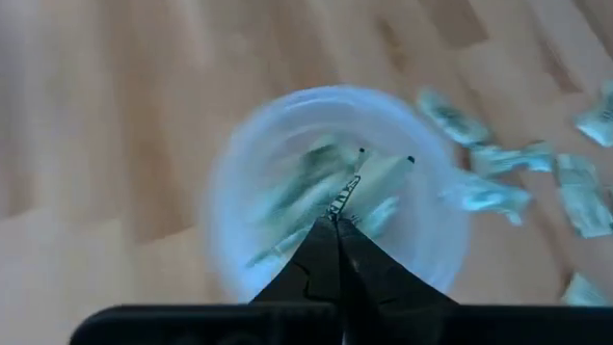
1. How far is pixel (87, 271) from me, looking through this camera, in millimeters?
203 millimeters.
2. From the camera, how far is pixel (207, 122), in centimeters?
23.9 centimeters.
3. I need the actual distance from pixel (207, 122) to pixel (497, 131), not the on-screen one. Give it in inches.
8.3 inches.
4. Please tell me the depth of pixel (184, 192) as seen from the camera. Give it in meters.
0.222 meters.
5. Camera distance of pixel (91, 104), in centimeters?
23.8 centimeters.
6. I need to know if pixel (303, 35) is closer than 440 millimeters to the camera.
Yes.
